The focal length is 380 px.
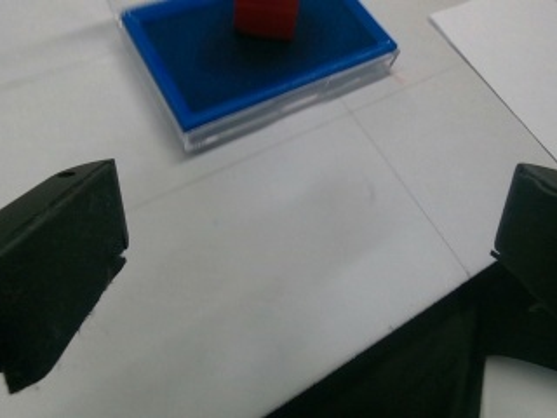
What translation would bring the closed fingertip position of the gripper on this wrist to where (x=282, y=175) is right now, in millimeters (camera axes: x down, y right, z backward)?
(-13, -4, -85)

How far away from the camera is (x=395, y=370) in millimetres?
162

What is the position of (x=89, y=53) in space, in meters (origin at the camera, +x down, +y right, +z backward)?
(-0.086, -0.105, -0.210)

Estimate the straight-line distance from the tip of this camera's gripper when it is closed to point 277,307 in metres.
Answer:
0.08

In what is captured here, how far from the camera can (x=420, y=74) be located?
0.23 meters

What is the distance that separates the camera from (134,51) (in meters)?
0.20

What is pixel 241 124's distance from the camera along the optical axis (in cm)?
19.8

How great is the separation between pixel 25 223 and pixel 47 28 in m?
0.20

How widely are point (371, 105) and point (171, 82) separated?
111mm

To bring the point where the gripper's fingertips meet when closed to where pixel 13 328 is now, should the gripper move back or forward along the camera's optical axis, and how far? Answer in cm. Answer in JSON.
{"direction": "back", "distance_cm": 4.9}

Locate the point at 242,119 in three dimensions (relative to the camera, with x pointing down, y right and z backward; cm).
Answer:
(-4.6, -1.8, -19.5)

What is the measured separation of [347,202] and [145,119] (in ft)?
0.37

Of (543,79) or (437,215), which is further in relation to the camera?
(543,79)

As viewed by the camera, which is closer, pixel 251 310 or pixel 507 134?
pixel 251 310

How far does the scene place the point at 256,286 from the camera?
169 millimetres

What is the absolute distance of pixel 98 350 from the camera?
152mm

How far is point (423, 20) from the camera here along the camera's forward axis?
25.0 cm

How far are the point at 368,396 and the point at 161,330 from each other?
0.09 meters

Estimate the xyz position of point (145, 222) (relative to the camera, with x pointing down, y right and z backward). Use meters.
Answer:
(0.006, -0.061, -0.175)

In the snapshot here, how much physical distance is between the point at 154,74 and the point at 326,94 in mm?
93

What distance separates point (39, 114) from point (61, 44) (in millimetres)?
48

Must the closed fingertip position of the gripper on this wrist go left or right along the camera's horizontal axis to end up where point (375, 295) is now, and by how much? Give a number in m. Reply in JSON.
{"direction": "right", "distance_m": 0.038}

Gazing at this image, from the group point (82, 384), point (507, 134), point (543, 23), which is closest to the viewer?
point (82, 384)

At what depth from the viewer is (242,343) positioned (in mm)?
159

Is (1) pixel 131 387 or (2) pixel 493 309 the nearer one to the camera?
(1) pixel 131 387

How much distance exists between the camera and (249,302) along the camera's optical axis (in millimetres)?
166

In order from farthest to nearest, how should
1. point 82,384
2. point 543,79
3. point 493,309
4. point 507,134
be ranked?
point 543,79, point 507,134, point 493,309, point 82,384
